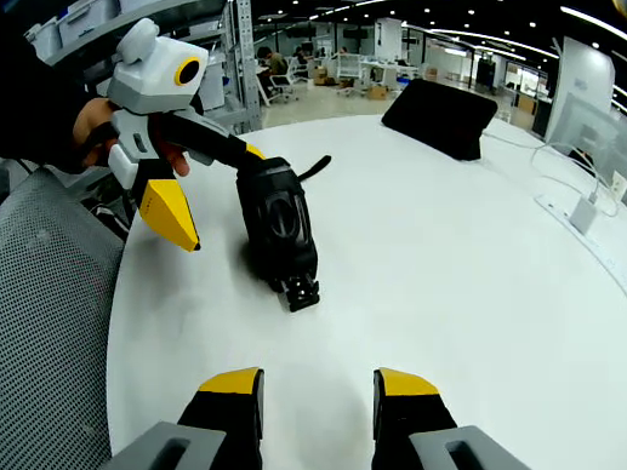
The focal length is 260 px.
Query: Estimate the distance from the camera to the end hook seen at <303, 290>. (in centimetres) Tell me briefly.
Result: Its depth is about 18 cm.
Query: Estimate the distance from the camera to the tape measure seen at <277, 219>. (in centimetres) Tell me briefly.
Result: Its depth is about 18 cm.
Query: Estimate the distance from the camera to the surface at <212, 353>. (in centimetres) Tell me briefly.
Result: Its depth is about 16 cm.
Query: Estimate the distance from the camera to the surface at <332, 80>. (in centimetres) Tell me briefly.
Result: Its depth is about 399 cm.
